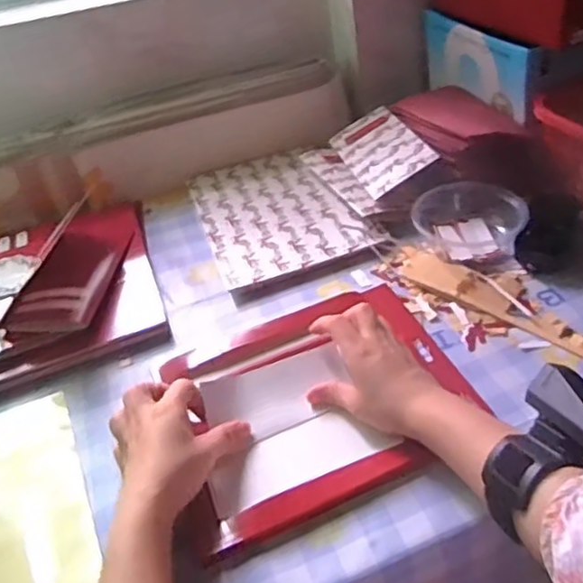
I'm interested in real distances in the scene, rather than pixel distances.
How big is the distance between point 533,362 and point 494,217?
194 millimetres

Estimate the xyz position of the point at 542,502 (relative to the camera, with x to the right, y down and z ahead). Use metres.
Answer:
(0.143, 0.115, 0.375)

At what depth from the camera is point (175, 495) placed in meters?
0.456

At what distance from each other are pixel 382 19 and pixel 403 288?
43.5 cm

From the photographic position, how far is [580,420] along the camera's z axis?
1.255 feet

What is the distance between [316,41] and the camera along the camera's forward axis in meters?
1.241

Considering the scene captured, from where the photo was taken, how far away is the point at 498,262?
64.5 centimetres

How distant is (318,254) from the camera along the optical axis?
0.693 m

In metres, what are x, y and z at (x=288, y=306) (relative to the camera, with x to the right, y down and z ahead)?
(0.000, 0.011, 0.652)

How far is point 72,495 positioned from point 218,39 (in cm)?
99.4

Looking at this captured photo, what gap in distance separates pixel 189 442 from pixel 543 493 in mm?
239

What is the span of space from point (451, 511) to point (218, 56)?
1.072 meters

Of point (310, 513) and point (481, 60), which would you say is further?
point (481, 60)

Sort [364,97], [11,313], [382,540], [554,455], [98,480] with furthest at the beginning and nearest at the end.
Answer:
[364,97] > [11,313] > [98,480] > [382,540] > [554,455]

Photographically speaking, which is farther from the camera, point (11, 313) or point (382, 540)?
point (11, 313)

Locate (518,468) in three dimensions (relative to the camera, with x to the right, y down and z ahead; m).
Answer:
(0.135, 0.101, 0.392)

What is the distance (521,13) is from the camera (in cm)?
72.8

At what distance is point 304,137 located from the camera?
93.0 centimetres

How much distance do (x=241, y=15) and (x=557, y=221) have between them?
0.846 meters

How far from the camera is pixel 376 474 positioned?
19.72 inches

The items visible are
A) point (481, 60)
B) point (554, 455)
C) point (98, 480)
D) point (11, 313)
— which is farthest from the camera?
point (481, 60)

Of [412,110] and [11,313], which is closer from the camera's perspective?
[11,313]

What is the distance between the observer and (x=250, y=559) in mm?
472
